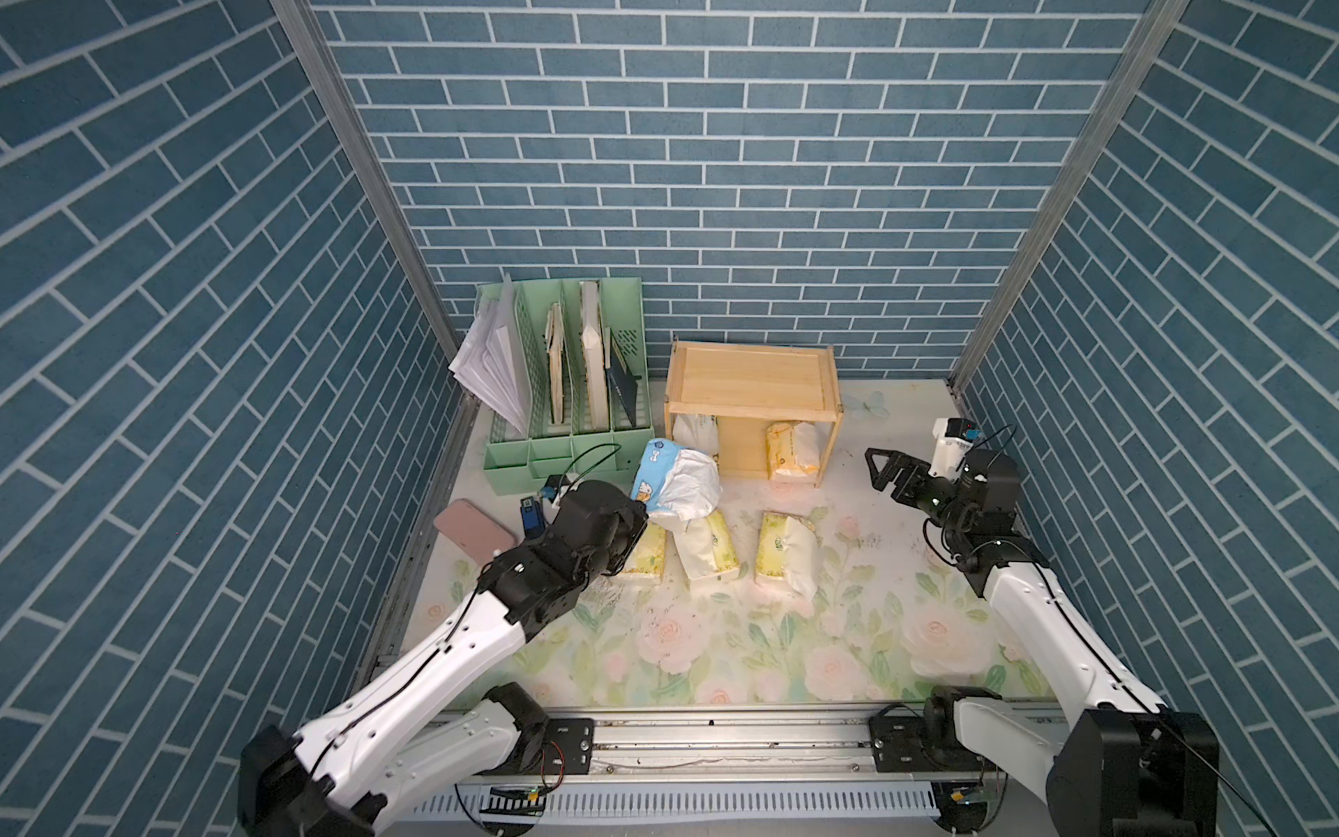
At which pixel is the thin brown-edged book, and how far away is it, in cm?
(556, 325), 103.1 cm
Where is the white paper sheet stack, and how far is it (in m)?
(494, 359), 0.903 m
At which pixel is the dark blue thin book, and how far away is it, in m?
(624, 386), 1.044 m
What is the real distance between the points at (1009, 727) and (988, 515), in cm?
23.3
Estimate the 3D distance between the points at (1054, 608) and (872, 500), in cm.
51.1
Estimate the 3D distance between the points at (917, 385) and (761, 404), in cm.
54.3
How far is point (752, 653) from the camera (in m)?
0.84
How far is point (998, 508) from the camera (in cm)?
62.8
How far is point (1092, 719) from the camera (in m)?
0.41
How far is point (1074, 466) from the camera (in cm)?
90.0
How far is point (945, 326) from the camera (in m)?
1.16
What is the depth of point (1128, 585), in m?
0.79
